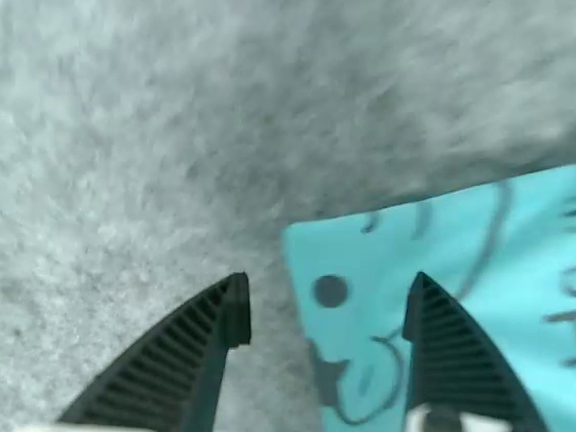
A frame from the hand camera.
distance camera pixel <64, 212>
Pixel <64, 212> sits about 15.0 cm away.

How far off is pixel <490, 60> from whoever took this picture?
The camera is 14.7 cm from pixel <490, 60>.

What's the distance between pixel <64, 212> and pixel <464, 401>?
About 12.9 cm, straight-line.

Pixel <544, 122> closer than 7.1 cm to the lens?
No

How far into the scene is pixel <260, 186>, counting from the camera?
Around 15.0 cm.

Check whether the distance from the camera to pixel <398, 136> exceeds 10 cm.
Yes

